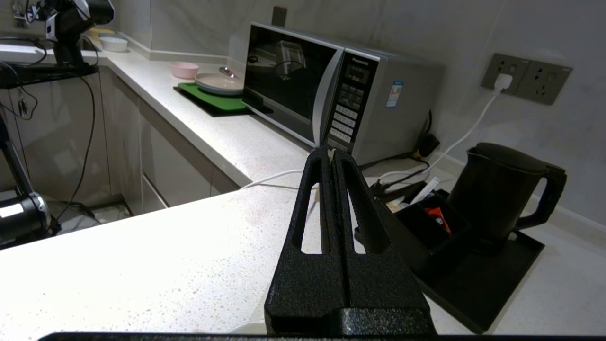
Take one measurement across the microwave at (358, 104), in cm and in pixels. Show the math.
Actual size ≈ 56.0 cm
Edges: (245, 79), (426, 119)
Size in pixels = √((426 − 245)² + (119 − 79)²) = 185 px
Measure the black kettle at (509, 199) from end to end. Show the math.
Actual size ≈ 18.3 cm
Edges: (458, 178), (549, 216)
Size in pixels = √((549 − 458)² + (216 − 178)²) = 99 px
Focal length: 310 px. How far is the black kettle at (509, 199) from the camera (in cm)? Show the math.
Distance from the camera = focal length × actual size / size in pixels = 310 × 18.3 / 99 = 57.3 cm
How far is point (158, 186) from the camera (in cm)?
119.9
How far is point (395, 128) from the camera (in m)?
0.816
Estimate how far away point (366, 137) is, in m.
0.728
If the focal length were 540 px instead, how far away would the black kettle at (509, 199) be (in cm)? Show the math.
Distance from the camera = focal length × actual size / size in pixels = 540 × 18.3 / 99 = 99.8 cm
